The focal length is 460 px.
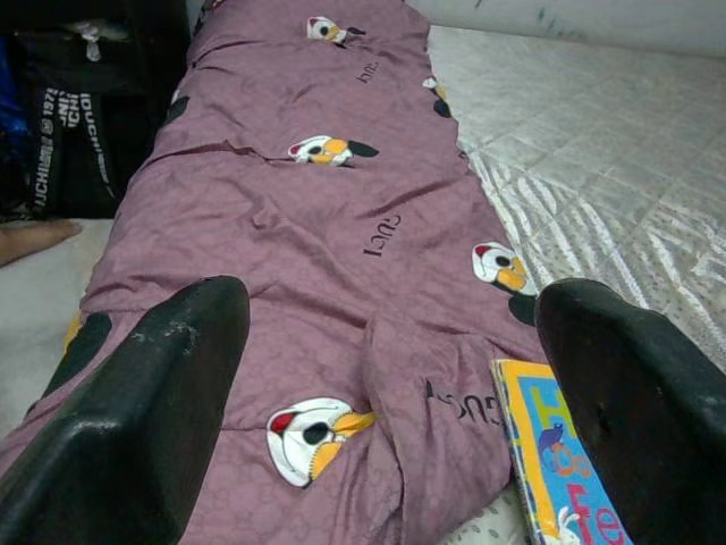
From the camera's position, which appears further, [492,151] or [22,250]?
[22,250]

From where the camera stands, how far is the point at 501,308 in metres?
0.51

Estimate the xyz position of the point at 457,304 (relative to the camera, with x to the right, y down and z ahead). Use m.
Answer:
(0.098, 0.035, 0.500)

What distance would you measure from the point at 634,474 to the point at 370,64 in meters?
0.98

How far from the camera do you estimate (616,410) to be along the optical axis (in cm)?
7.2

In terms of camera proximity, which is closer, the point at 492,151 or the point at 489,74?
the point at 492,151

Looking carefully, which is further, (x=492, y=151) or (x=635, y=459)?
(x=492, y=151)

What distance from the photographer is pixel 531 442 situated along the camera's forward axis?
38.3 cm

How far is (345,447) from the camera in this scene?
333 mm

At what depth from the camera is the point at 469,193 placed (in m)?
0.65

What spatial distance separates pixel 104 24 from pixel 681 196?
3.738 ft

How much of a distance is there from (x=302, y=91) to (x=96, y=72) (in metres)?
0.48

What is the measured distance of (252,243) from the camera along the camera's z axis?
1.738 ft

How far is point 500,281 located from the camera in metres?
0.54

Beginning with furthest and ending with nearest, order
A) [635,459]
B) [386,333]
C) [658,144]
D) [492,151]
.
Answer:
[658,144] → [492,151] → [386,333] → [635,459]

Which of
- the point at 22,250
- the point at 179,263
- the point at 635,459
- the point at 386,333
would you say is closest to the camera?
the point at 635,459

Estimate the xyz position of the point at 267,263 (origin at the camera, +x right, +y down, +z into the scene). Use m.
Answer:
(-0.110, -0.009, 0.507)

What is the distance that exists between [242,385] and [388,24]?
37.39 inches

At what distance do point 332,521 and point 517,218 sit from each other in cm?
50.7

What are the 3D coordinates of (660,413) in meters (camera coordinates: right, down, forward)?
(0.039, 0.019, 0.061)

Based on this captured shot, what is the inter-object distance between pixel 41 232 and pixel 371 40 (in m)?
0.85

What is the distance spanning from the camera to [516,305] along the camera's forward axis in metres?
0.51

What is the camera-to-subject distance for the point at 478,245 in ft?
1.91
